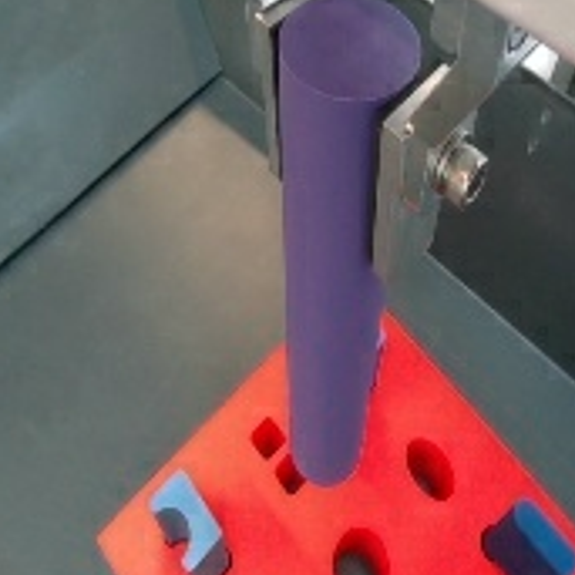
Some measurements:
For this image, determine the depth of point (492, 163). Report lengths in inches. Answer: 16.3 inches.
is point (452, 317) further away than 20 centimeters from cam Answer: Yes.
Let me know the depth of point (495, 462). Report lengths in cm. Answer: 35.0 centimeters.
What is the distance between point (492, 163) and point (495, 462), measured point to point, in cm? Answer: 17.9 centimeters.
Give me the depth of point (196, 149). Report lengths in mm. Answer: 539 millimeters.
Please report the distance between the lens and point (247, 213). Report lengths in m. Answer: 0.504 meters.
